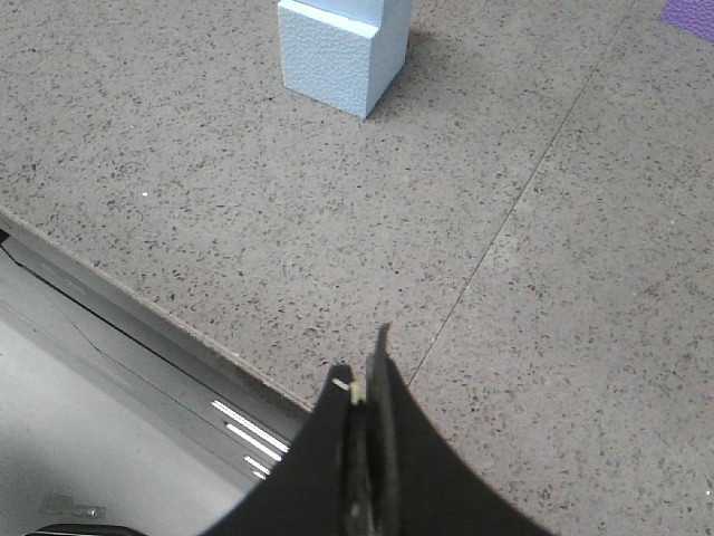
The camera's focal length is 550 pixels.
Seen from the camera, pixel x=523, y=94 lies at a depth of 367 mm.
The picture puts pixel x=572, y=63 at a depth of 386 mm.
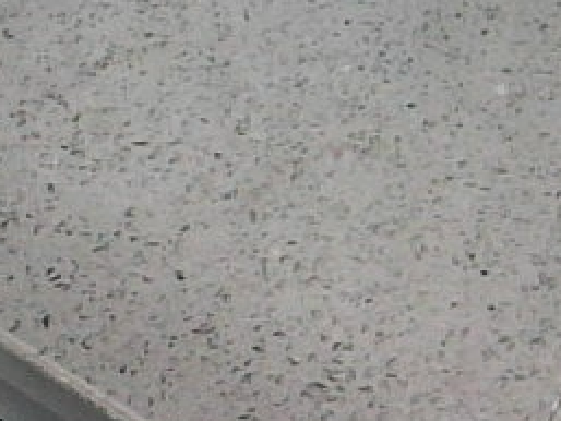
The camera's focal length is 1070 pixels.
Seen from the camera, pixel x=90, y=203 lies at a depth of 305 mm.
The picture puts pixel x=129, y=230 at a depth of 299 mm.
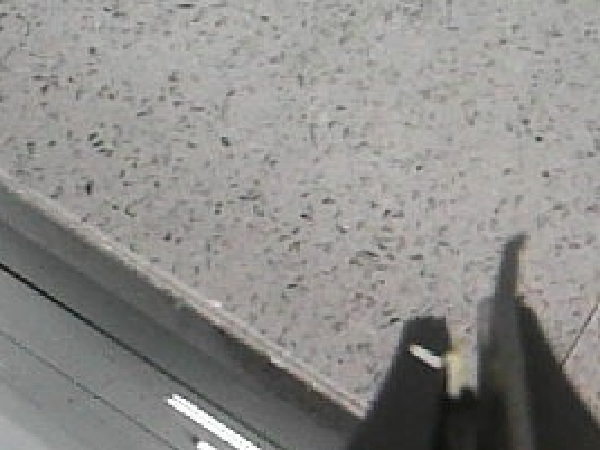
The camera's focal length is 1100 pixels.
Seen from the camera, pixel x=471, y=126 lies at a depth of 288 mm.
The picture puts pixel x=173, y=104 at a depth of 296 mm.
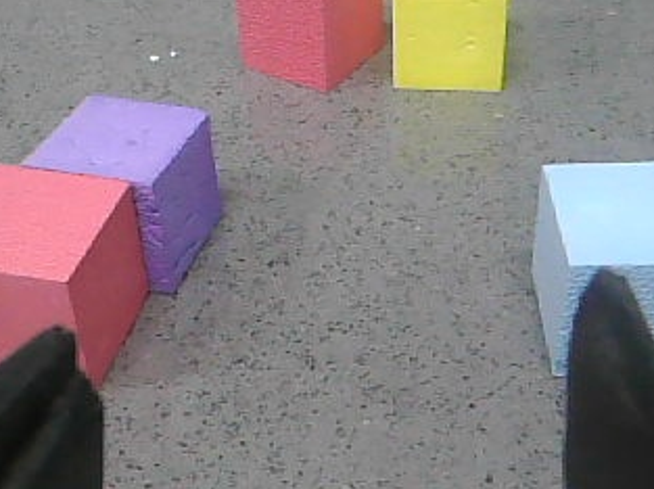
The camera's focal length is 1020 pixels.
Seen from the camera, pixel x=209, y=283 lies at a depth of 453 mm.
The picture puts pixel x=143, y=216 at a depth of 421 mm.
